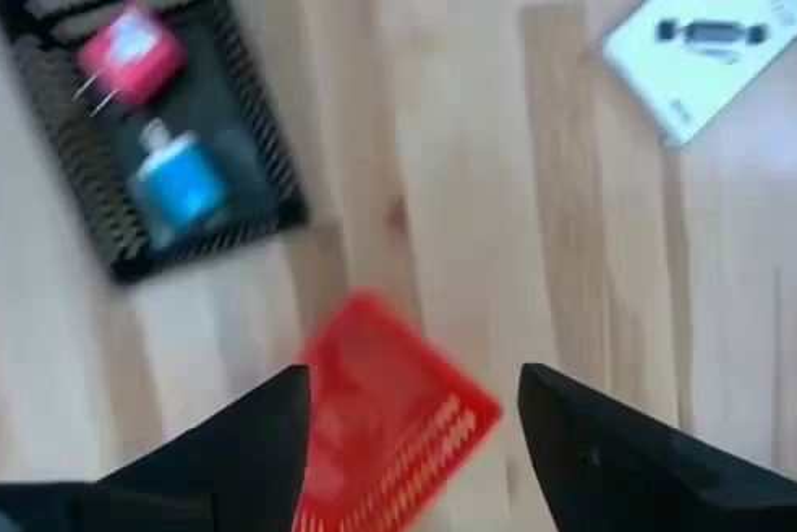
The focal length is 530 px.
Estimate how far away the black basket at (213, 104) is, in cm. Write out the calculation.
True span: about 12.2 cm
Edge pixels: (53, 148), (254, 70)
Apparent span = sqrt((254 - 53)^2 + (148 - 70)^2) = 216 px
Distance = focal length * true span / apparent span = 530 * 12.2 / 216 = 29.9 cm
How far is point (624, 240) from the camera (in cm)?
36.6
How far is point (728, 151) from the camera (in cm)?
36.9
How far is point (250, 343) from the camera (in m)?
0.340
